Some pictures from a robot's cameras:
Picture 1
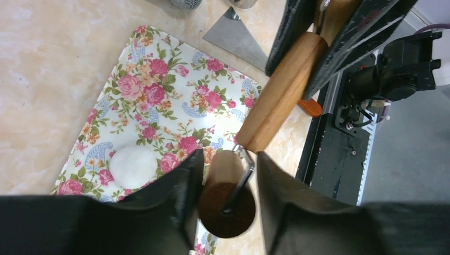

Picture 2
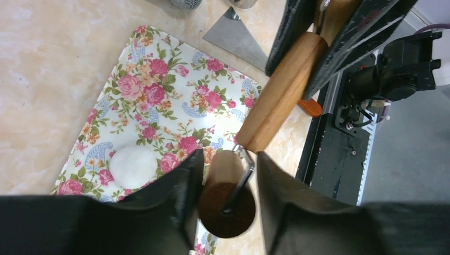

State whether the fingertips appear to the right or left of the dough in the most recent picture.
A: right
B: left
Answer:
A: right
